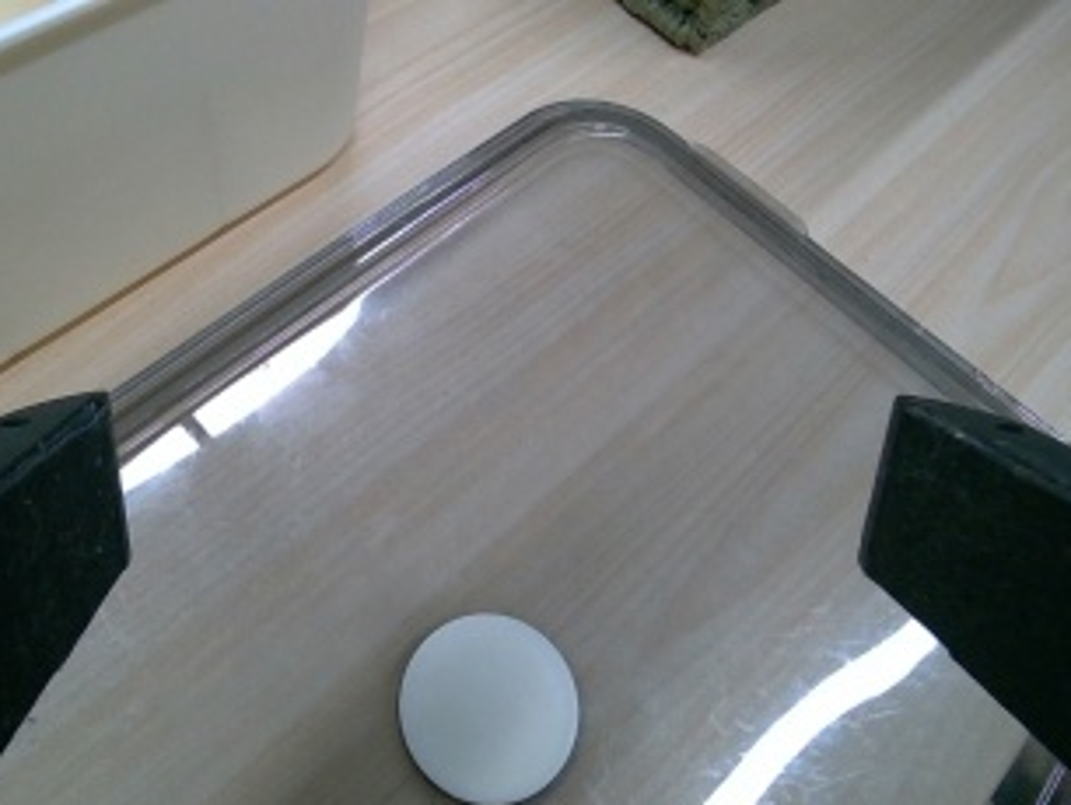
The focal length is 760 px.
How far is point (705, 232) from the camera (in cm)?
20.9
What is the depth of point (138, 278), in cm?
18.0
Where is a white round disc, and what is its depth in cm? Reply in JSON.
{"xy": [488, 701], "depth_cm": 14.6}
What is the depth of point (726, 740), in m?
0.152
